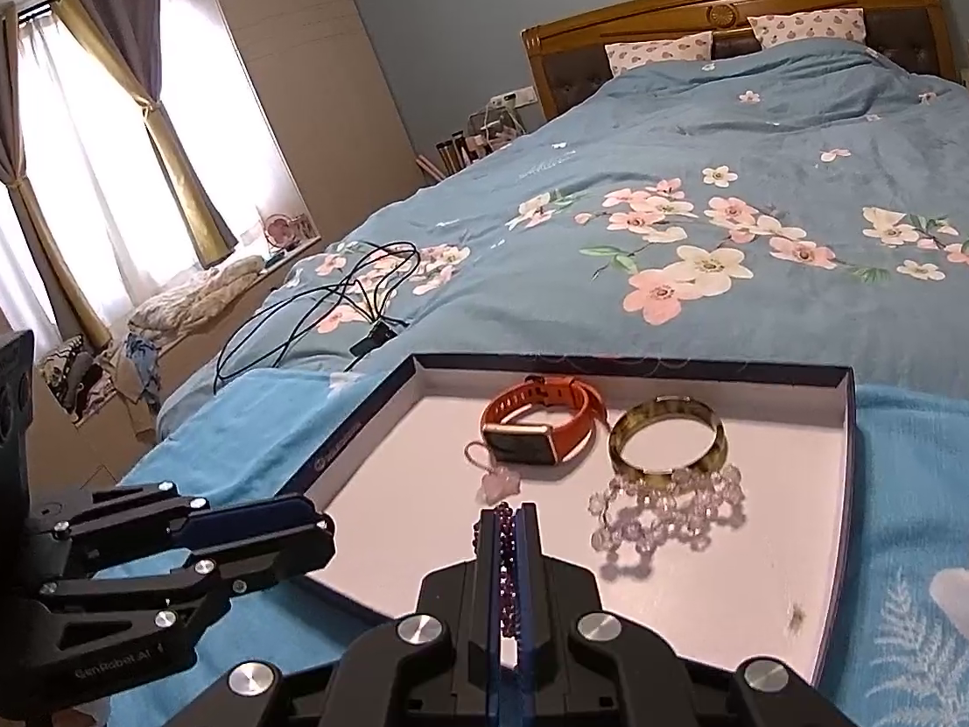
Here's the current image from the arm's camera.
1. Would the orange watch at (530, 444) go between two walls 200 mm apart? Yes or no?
yes
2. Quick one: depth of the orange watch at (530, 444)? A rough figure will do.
290 mm
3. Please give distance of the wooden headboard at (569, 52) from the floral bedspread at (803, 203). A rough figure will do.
1752 mm
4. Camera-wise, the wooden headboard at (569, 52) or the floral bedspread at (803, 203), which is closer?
the floral bedspread
